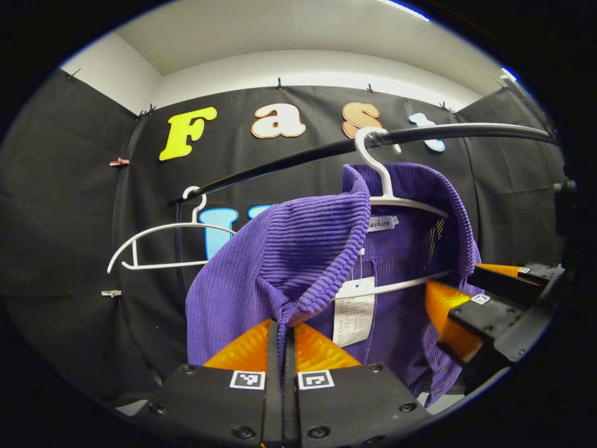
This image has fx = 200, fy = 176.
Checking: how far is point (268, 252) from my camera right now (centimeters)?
Roughly 13.8 cm.
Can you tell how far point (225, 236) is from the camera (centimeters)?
Roughly 69.2 cm.
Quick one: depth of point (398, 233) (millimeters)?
Roughly 198 mm.
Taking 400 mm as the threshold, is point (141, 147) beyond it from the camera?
Yes.
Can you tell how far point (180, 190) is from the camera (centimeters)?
Roughly 70.6 cm.
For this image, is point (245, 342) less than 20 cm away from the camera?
Yes.
